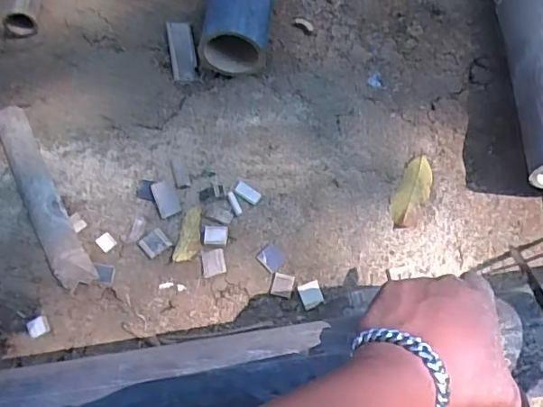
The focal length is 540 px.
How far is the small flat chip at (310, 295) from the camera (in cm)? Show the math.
Edge pixels: (305, 283), (314, 307)
Physical size: about 3.1 cm
Size in the image = sqrt((314 - 305)^2 + (307 - 283)^2) = 26 px
Distance = focal length * physical size / size in the image = 540 * 3.1 / 26 = 64.4 cm
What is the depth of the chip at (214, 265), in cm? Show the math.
Edge pixels: (210, 250), (215, 275)
Physical size: about 3.2 cm
Size in the image = sqrt((215 - 210)^2 + (275 - 250)^2) = 25 px
Distance = focal length * physical size / size in the image = 540 * 3.2 / 25 = 69.1 cm
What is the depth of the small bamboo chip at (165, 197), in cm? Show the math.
Edge pixels: (158, 181), (172, 216)
Physical size: about 4.8 cm
Size in the image = sqrt((172 - 158)^2 + (216 - 181)^2) = 38 px
Distance = focal length * physical size / size in the image = 540 * 4.8 / 38 = 68.2 cm
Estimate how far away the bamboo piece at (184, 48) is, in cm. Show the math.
Edge pixels: (178, 22), (187, 82)
Physical size: about 9.0 cm
Size in the image = sqrt((187 - 178)^2 + (82 - 22)^2) = 61 px
Distance = focal length * physical size / size in the image = 540 * 9.0 / 61 = 79.7 cm
